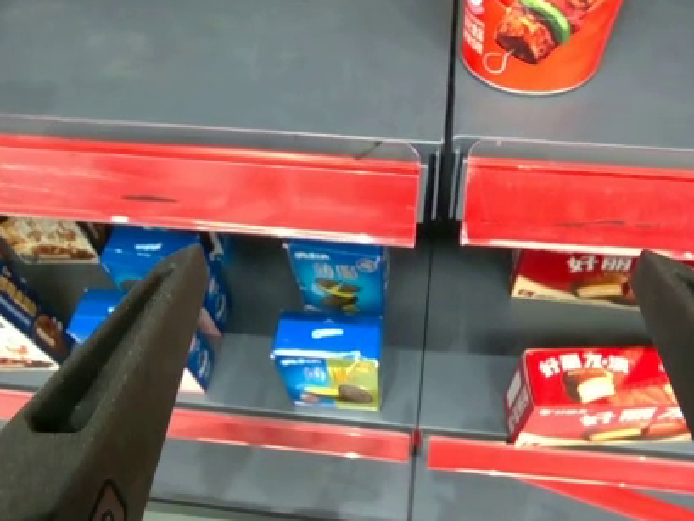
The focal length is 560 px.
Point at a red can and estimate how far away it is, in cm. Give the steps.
Pixel: (540, 21)
Edge pixels: (462, 36), (608, 36)
Size in the image = 608 - 462 = 146 px
Actual size ~ 6.7 cm
Depth = focal length * actual size / size in the image = 560 * 6.7 / 146 = 25.7 cm
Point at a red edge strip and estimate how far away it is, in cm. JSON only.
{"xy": [207, 426], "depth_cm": 63.6}
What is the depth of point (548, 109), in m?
0.265
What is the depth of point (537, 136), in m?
0.257
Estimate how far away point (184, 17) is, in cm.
30.1
